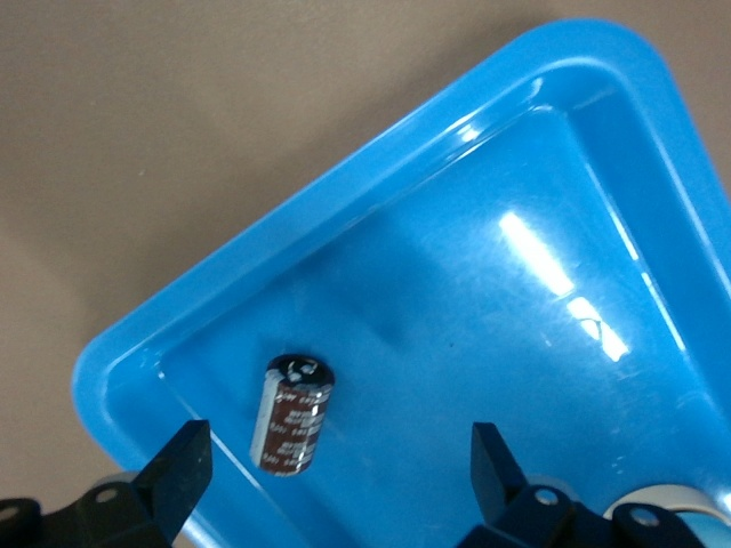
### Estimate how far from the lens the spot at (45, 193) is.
19.2 cm

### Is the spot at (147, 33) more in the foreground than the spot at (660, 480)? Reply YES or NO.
YES

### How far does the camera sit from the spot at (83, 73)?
17.7 cm

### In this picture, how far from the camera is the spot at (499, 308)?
19.6 cm

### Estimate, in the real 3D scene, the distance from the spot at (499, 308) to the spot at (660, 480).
12.7 cm

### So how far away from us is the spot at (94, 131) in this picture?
18.4 cm

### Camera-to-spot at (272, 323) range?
20.3 cm

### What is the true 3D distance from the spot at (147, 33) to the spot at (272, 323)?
12.8 cm

